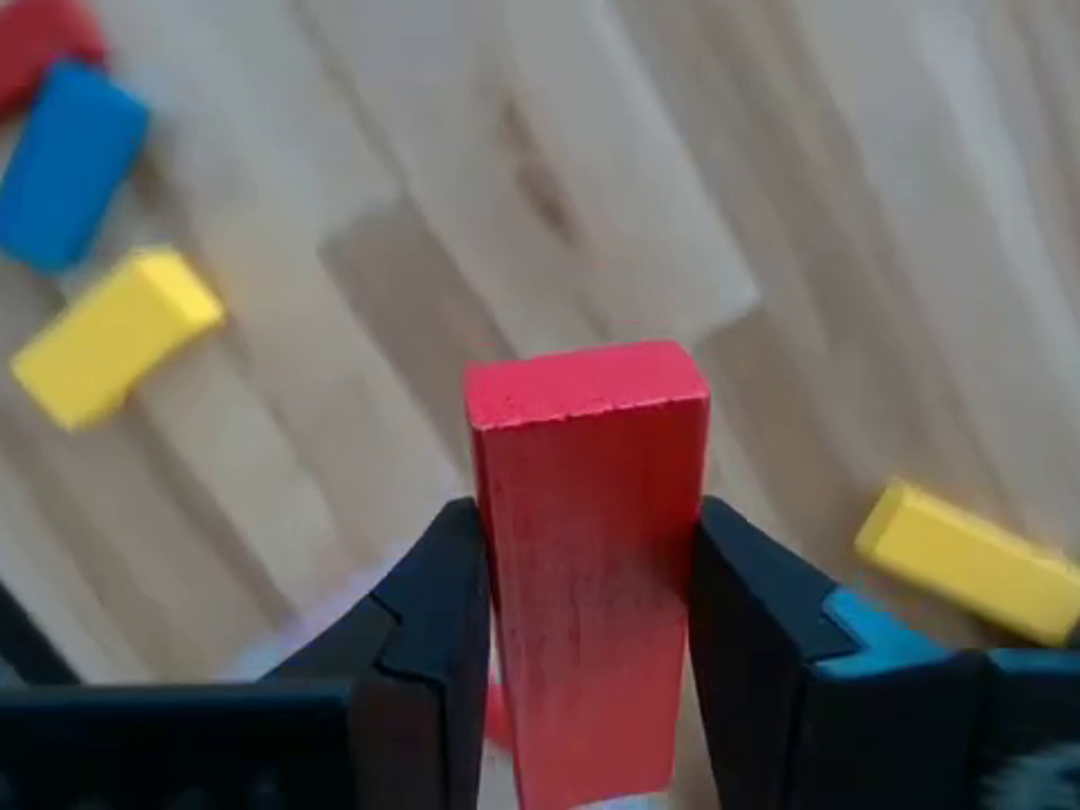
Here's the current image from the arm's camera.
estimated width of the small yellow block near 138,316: 3.1 centimeters
